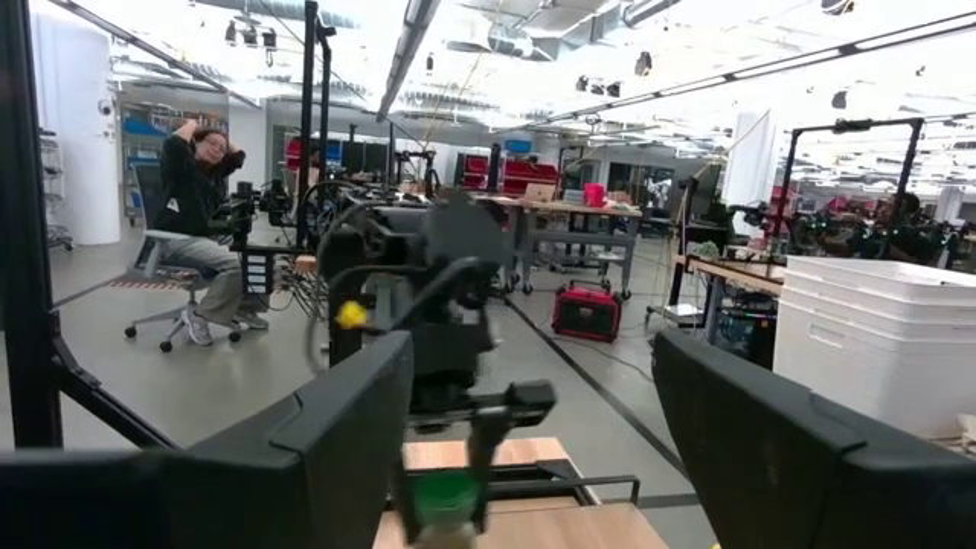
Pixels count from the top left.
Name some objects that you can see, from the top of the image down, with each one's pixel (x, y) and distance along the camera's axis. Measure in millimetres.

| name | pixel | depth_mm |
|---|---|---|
| red tool box | [516, 174] | 5397 |
| gray workbench | [523, 235] | 5338 |
| white plastic bin | [909, 282] | 902 |
| red tool box | [595, 316] | 4185 |
| white plastic bin | [961, 327] | 938 |
| white plastic bin | [920, 388] | 966 |
| green bottle cap | [441, 497] | 322 |

